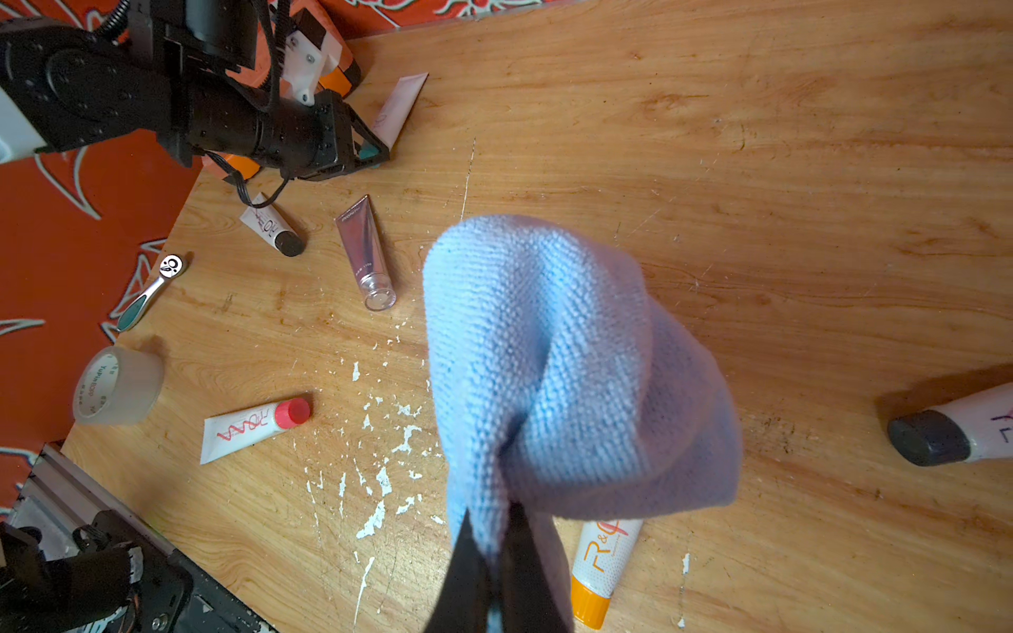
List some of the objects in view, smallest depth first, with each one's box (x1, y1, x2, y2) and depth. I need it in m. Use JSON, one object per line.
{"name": "white tube orange cap", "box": [571, 576, 610, 630], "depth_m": 0.234}
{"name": "white tube red cap", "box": [275, 398, 311, 430], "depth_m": 0.366}
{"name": "purple tube clear cap", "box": [359, 273, 397, 311], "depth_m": 0.381}
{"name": "pink tube", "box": [335, 195, 396, 311], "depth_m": 0.435}
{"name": "tape roll", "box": [72, 346, 164, 425], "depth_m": 0.455}
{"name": "white tube black cap", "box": [274, 231, 305, 257], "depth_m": 0.456}
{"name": "teal handled ratchet", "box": [117, 254, 186, 332], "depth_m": 0.541}

